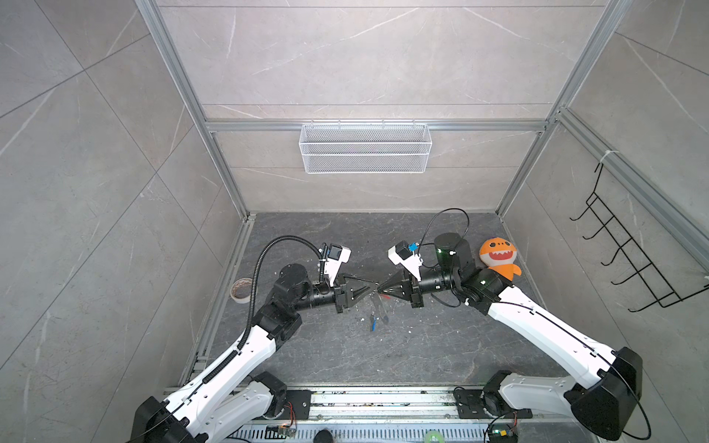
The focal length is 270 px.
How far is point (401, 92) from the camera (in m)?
0.859
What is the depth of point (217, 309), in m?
0.960
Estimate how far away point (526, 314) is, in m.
0.481
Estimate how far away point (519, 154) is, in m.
1.041
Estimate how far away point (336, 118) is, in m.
0.927
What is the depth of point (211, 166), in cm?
102.0
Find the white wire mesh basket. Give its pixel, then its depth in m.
(407, 151), 0.901 m
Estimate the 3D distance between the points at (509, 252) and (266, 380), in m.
0.889
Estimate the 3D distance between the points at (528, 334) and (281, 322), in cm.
46.9
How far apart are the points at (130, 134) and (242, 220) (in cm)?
63.3
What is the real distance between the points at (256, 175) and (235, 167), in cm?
8.5
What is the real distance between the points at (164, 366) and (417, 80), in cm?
113.4
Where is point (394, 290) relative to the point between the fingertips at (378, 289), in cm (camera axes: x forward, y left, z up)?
-0.2, -3.9, -0.2
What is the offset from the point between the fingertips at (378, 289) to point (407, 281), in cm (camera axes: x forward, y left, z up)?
-4.7, -6.3, 2.8
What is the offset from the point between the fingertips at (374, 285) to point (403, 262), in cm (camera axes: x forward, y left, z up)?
-5.8, -6.1, 6.1
